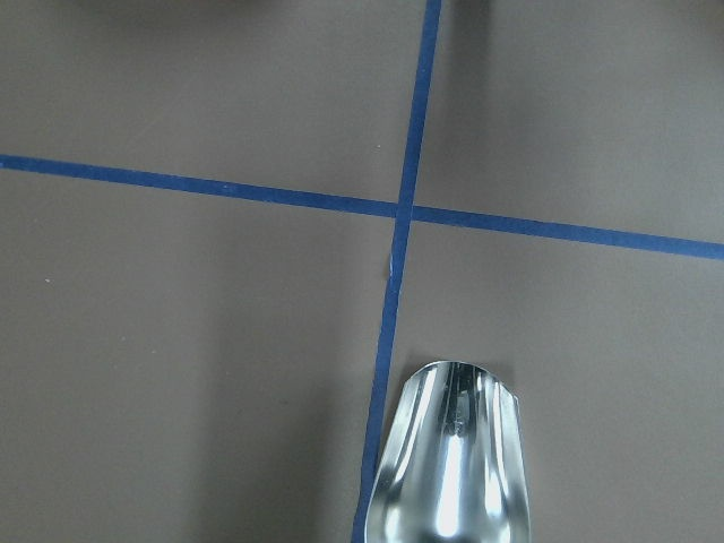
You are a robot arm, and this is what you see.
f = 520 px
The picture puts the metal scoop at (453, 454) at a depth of three hundred twenty-four millimetres.
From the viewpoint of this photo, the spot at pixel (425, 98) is three hundred forty-seven millimetres away.
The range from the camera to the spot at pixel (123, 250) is three hundred sixty-three millimetres.
